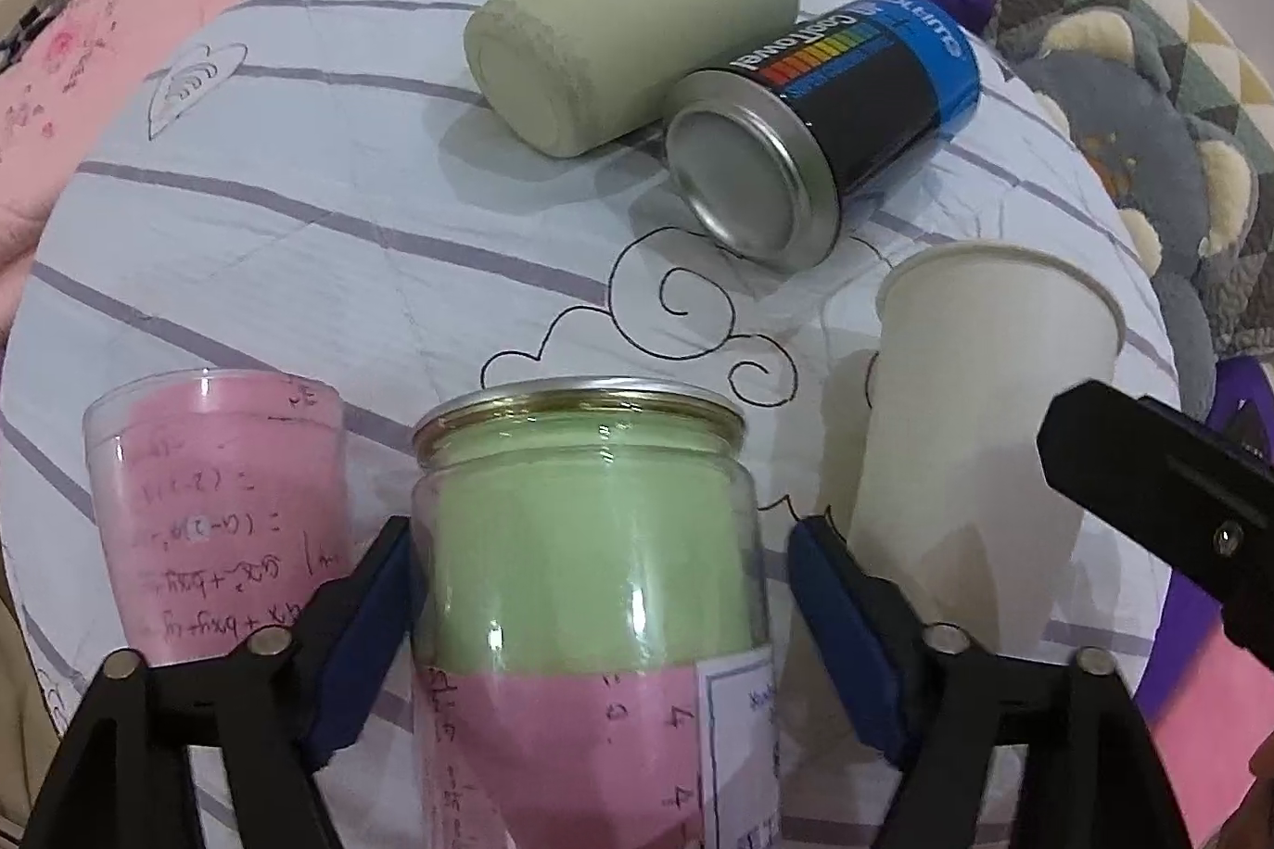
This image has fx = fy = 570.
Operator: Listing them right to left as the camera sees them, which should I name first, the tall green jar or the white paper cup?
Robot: the white paper cup
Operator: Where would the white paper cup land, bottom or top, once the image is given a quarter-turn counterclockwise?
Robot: top
